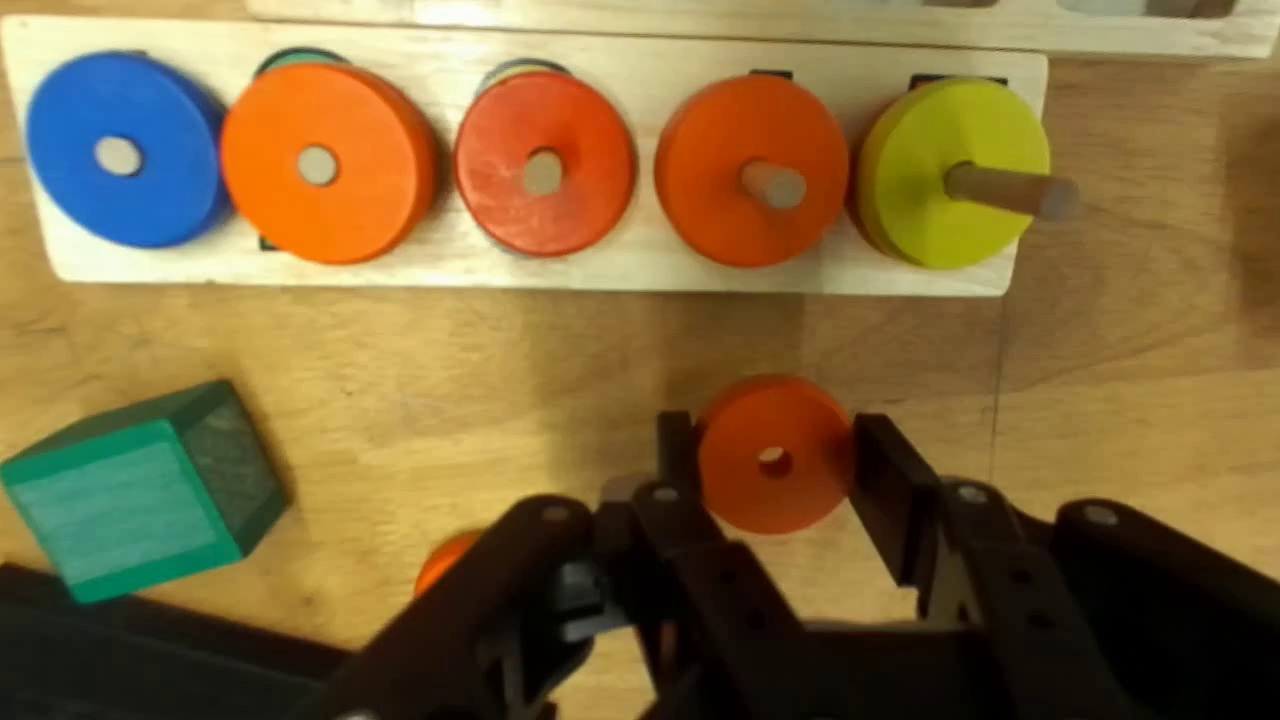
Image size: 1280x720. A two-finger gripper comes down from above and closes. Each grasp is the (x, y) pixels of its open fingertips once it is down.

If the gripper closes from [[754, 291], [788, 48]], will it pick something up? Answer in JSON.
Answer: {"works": true}

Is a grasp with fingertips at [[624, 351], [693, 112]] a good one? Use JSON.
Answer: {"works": false, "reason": "slips"}

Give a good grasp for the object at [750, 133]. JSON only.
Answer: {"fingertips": [[706, 310], [791, 20]]}

